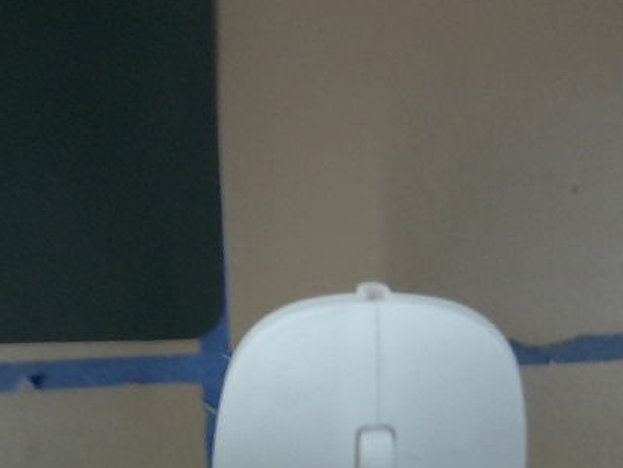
Is the spot at (x=547, y=20) at less than 440 millimeters from the camera? Yes or no?
Answer:
yes
The spot at (x=360, y=366) is how far from the camera? Use a full sentence.
Answer:
The camera sees the spot at (x=360, y=366) at a depth of 124 millimeters.
please estimate depth for the spot at (x=232, y=217)
Use a full sentence.
Answer:
The spot at (x=232, y=217) has a depth from the camera of 223 millimeters.
